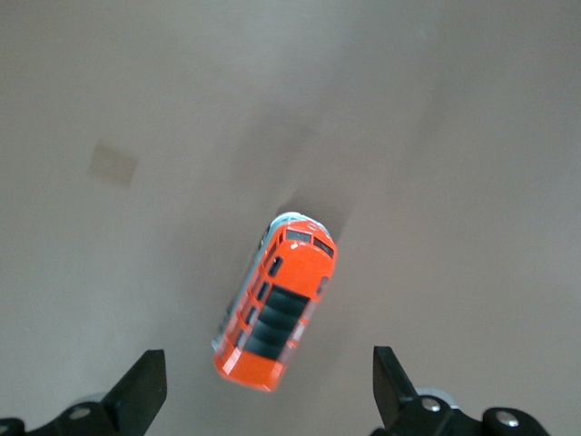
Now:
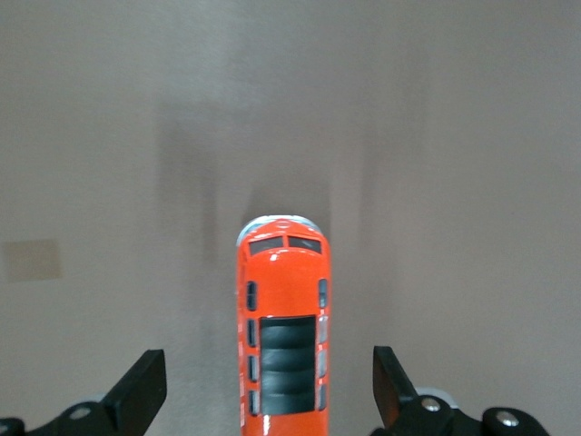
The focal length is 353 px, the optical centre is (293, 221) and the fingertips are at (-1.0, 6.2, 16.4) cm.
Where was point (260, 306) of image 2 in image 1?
[277, 276]
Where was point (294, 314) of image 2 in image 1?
[297, 292]
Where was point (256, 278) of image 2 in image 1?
[283, 256]
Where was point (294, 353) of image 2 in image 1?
[284, 317]
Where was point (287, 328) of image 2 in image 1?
[287, 298]
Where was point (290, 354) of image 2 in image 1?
[281, 316]
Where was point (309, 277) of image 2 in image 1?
[317, 271]
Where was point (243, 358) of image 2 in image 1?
[246, 304]
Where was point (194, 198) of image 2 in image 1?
[255, 176]
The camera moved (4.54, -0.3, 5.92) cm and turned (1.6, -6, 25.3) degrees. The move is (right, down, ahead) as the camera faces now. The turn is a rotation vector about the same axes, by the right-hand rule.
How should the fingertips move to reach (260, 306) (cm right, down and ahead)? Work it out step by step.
Same point in image 1: (277, 276)
Lens distortion: small
Corrected for the turn = (277, 276) rotated by (-1.6, 6, -25.3) degrees = (340, 280)
Shift in x = 340 − 260 = 80 px
Pixels from centre = 340 − 293 = 47 px
Depth = (focal length × move right − pixels from centre × move ahead) ÷ shift = (353 × 4.54 − 47 × 5.92) ÷ 80 = (1602.62 − 278.24) ÷ 80 = 1324.38 ÷ 80 = 16.6 cm
Right of the camera = (x − centre x) × depth ÷ focal length = (260 − 293) × 16.6 ÷ 353 = -1.6 cm
Down from the camera = (y − centre y) × depth ÷ focal length = (306 − 221) × 16.6 ÷ 353 = 4.0 cm
From the fingertips = (right, down, depth) − fingertips = (-1.6, 4.0, 16.6) − (-1.0, 6.2, 16.4) = (-0.6, -2.2, 0.2) cm
Between the fingers? no
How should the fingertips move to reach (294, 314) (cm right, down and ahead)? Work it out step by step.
Same point in image 1: (297, 292)
Lens distortion: small
Corrected for the turn = (297, 292) rotated by (-1.6, 6, -25.3) degrees = (366, 286)
Shift in x = 366 − 294 = 72 px
Pixels from centre = 366 − 293 = 73 px
Depth = (focal length × move right − pixels from centre × move ahead) ÷ shift = (353 × 4.54 − 73 × 5.92) ÷ 72 = (1602.62 − 432.16) ÷ 72 = 1170.46 ÷ 72 = 16.3 cm
Right of the camera = (x − centre x) × depth ÷ focal length = (294 − 293) × 16.3 ÷ 353 = 0.0 cm
Down from the camera = (y − centre y) × depth ÷ focal length = (314 − 221) × 16.3 ÷ 353 = 4.3 cm
From the fingertips = (right, down, depth) − fingertips = (0.0, 4.3, 16.3) − (-1.0, 6.2, 16.4) = (1.0, -1.9, -0.1) cm
Between the fingers? no
